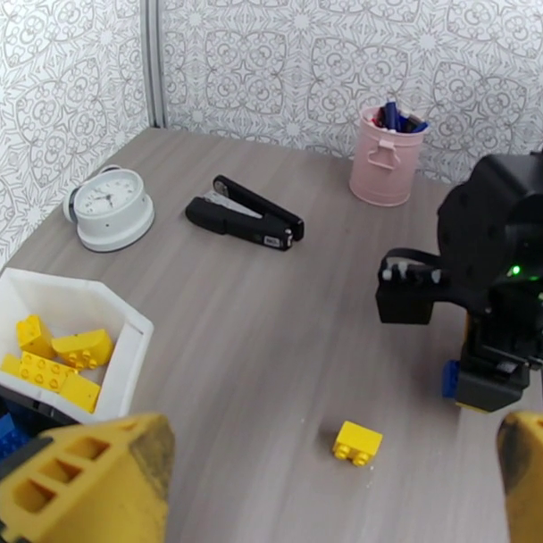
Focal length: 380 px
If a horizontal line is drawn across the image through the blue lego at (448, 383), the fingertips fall below it.
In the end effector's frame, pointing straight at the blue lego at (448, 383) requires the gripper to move down.
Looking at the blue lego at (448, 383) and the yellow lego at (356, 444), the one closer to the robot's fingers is the yellow lego.
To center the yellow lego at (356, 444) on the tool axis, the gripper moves 2 centimetres to the right and 16 centimetres down.
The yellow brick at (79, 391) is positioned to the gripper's left.
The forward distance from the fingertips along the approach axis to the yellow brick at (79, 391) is 11 centimetres.
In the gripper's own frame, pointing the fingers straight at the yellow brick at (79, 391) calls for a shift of 21 centimetres to the left and 13 centimetres down.
